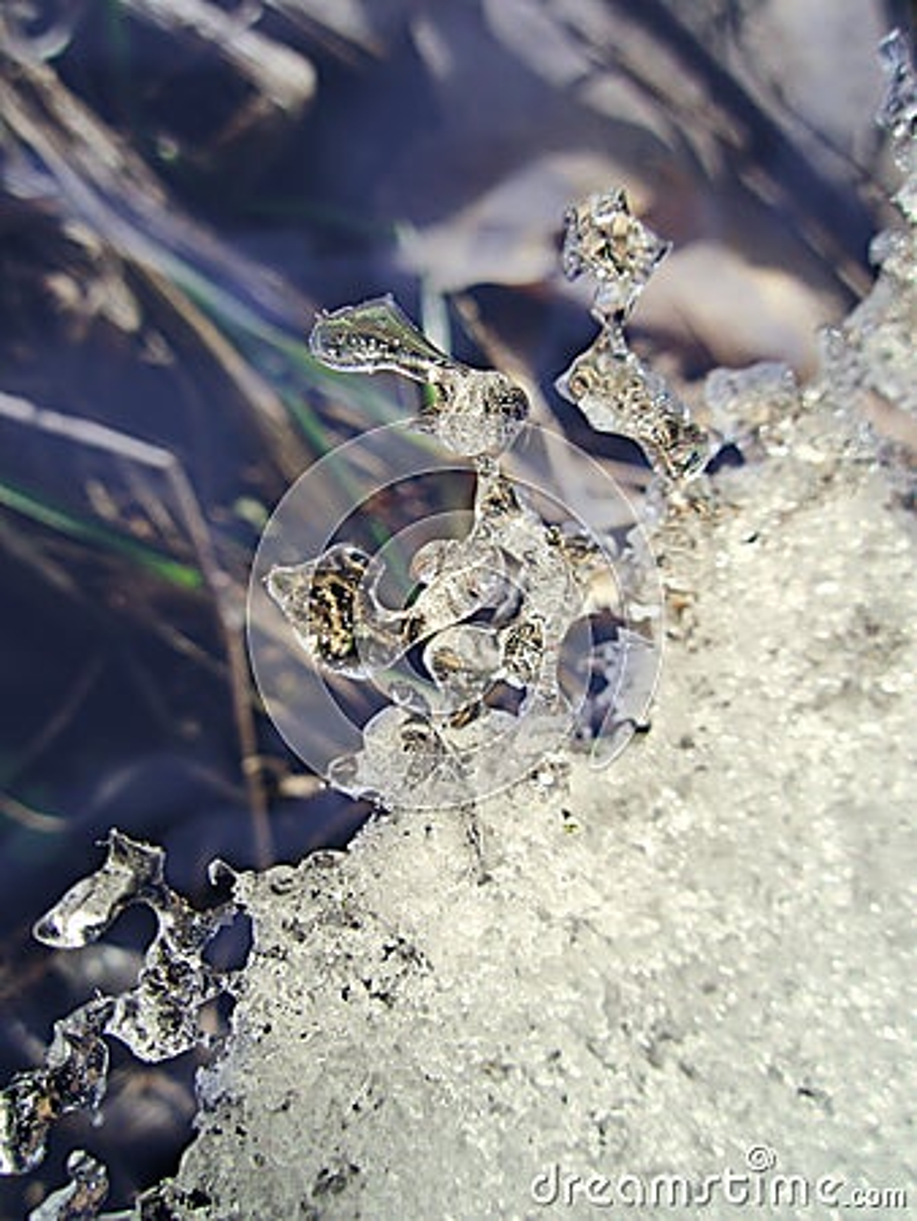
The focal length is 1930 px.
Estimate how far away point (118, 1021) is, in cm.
24.0
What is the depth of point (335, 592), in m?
0.238
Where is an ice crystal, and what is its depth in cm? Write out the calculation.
Position in the image: (451, 603)
Endpoints: (392, 299), (467, 804)
Size in the image = √((467 - 392)² + (804 - 299)²) = 511 px
Physical size ≈ 6.3 cm
Distance = focal length · physical size / size in the image = 1930 · 6.3 / 511 = 23.8 cm
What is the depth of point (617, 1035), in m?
0.217
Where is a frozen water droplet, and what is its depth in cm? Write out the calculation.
Position in the image: (611, 250)
Endpoints: (595, 196), (628, 313)
Size in the image = √((628 - 595)² + (313 - 196)²) = 122 px
Physical size ≈ 1.5 cm
Distance = focal length · physical size / size in the image = 1930 · 1.5 / 122 = 23.7 cm
